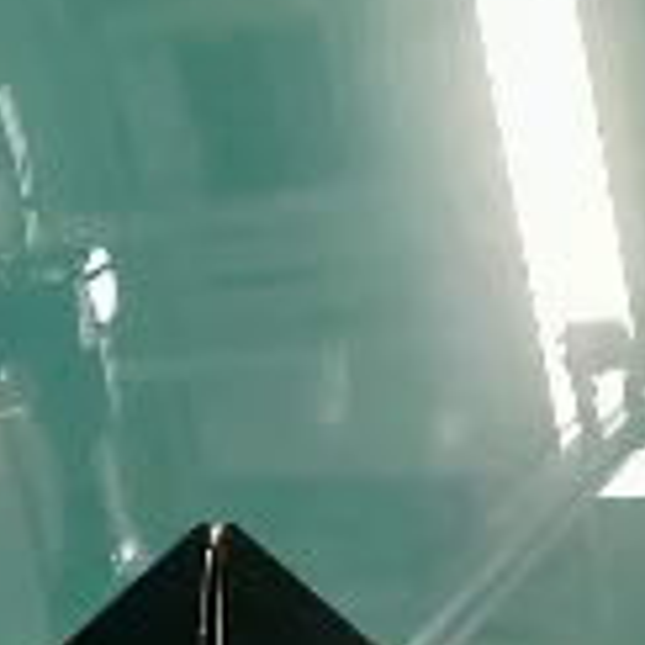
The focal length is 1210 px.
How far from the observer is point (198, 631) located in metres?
0.151

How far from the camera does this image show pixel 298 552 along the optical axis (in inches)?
12.78

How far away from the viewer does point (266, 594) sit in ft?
0.538

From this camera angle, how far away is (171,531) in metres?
0.342

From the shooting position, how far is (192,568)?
0.173m
